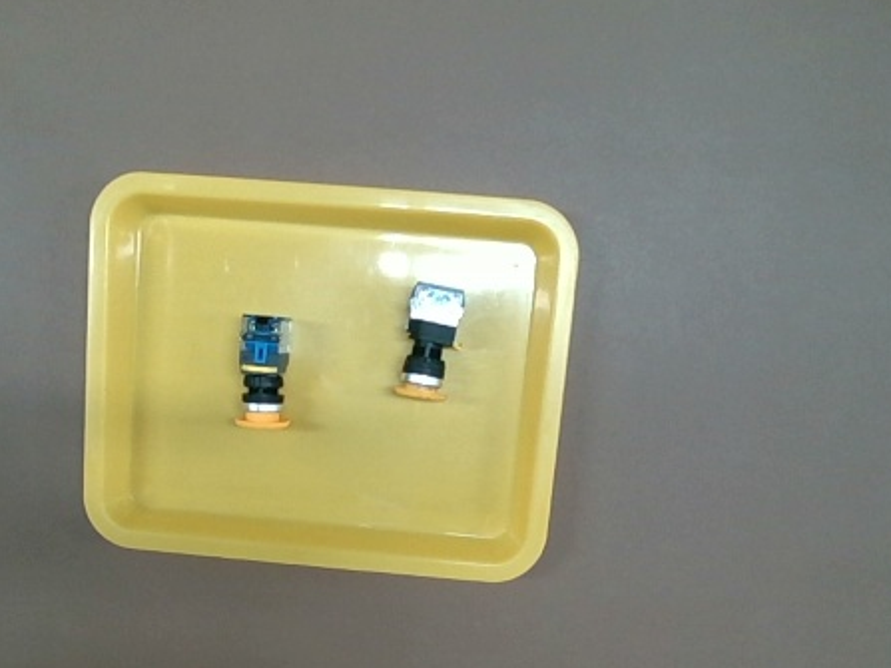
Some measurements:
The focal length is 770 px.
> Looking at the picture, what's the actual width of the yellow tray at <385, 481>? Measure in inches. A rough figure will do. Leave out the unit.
13
